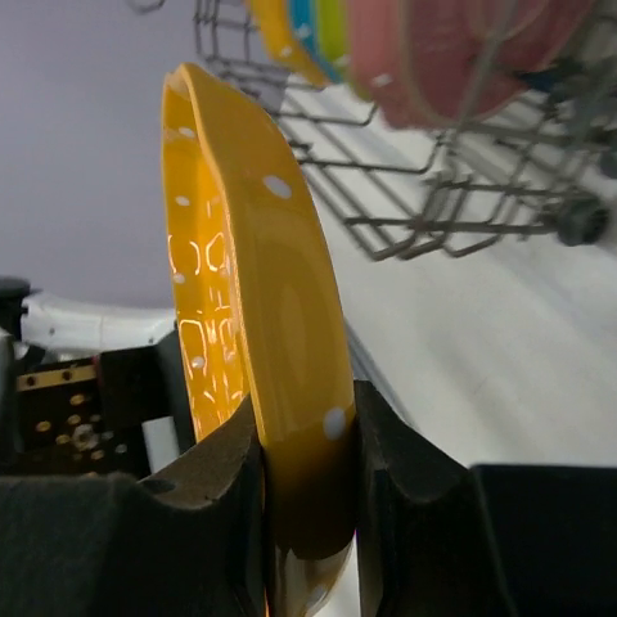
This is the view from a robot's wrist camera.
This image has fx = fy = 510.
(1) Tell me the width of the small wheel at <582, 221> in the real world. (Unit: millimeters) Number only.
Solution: 35
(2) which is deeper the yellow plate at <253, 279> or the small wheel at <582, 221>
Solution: small wheel
